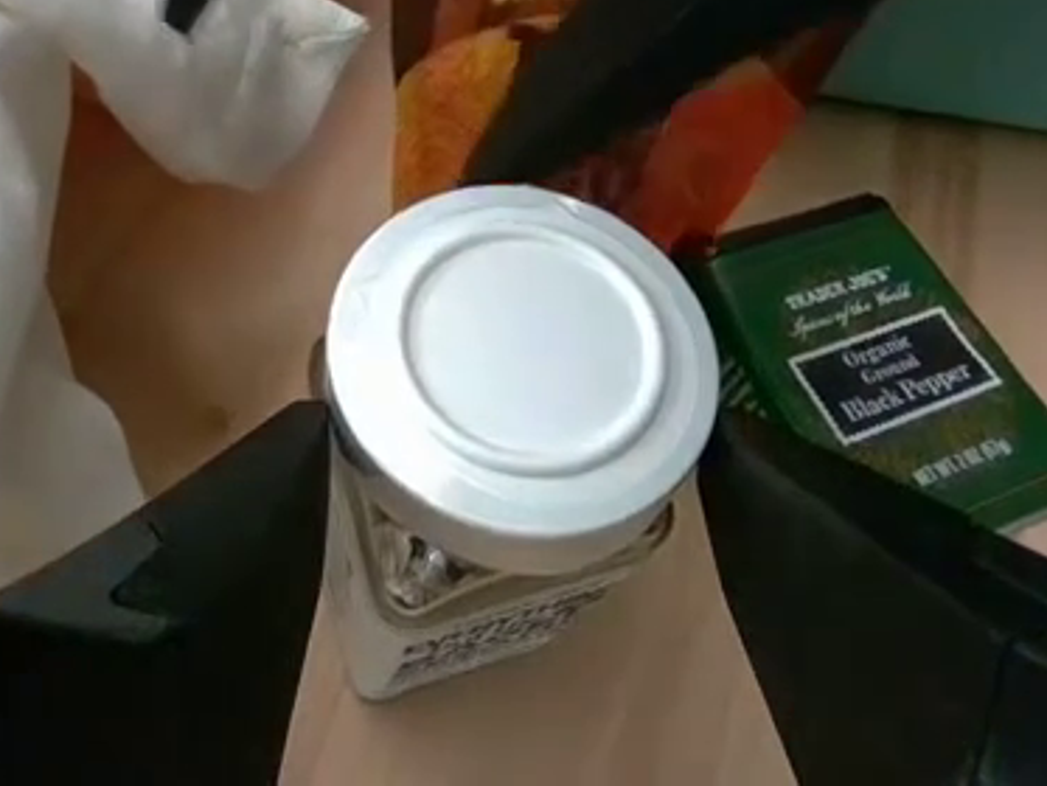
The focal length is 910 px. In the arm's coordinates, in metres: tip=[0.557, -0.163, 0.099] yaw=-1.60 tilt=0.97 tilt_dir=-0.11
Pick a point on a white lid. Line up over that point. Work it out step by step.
White lid: pixel (523, 363)
Going straight down, the gripper lands at: (493, 446)
Gap right in the picture ≈ 0.002 m
Gap up in the picture ≈ 0.004 m
Picture right, in the arm's axes = (cos(yaw), sin(yaw)) = (cos(-1.60), sin(-1.60)) = (-0.029, -1.000)
Picture up, in the arm's axes = (-sin(yaw), cos(yaw)) = (1.000, -0.029)
Move = gap right × picture right + gap up × picture up = 0.002 × (-0.029, -1.000) + 0.004 × (1.000, -0.029) = (0.004, -0.002) m
Goal = tip + move = (0.557, -0.163) + (0.004, -0.002) = (0.561, -0.165) m
Distance to move = √(0.004² + (-0.002)²) = 0.004 m
Lined up before moving (within 0.02 m)? 0.004 < 0.02, so yes
